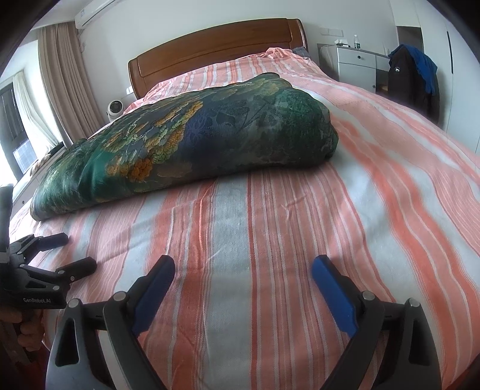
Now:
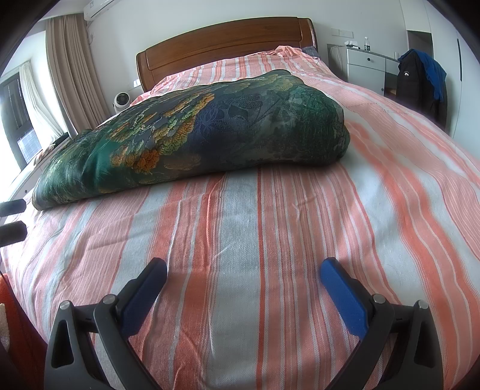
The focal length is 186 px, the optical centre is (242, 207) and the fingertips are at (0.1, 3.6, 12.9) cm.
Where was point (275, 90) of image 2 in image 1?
[261, 95]
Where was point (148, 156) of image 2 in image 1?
[142, 165]
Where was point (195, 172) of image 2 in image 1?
[187, 179]
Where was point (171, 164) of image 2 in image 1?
[164, 172]
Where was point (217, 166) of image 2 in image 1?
[208, 172]
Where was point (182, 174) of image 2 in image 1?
[175, 181]
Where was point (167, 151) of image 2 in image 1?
[159, 159]
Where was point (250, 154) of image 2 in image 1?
[239, 159]
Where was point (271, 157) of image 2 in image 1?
[260, 161]
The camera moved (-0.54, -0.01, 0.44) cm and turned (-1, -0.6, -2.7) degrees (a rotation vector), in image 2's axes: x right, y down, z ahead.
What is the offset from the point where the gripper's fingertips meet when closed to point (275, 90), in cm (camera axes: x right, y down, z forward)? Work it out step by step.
Same point in image 1: (261, 95)
Lens distortion: too large to triangulate
Depth by eye ≈ 12.6 cm
Right of the camera ≈ 2.7 cm
Down from the camera ≈ -9.4 cm
From the fingertips = (right, down, depth) - fingertips = (2.7, -9.4, 12.6) - (0.1, 3.6, 12.9) = (2.6, -13.0, -0.3) cm
Between the fingers? no
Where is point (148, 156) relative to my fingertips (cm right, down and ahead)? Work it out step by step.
Same point in image 1: (142, 165)
Lens distortion: too large to triangulate
Depth by eye ≈ 14.3 cm
Right of the camera ≈ -8.1 cm
Down from the camera ≈ -4.4 cm
From the fingertips = (right, down, depth) - fingertips = (-8.1, -4.4, 14.3) - (0.1, 3.6, 12.9) = (-8.2, -8.0, 1.4) cm
Between the fingers? no
